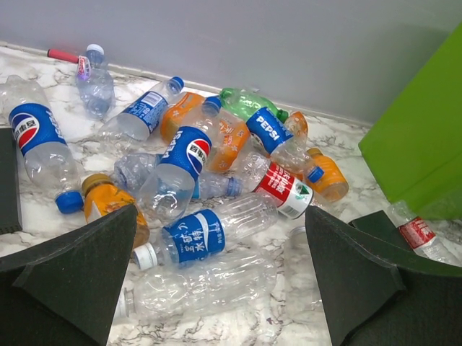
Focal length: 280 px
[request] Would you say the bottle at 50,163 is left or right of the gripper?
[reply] Should be left.
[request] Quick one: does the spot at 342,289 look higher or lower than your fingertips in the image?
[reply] The spot at 342,289 is lower in the image.
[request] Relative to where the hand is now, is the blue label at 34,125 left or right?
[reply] Left, I think.
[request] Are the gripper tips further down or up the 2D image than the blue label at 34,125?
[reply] The gripper tips are further down in the 2D image.
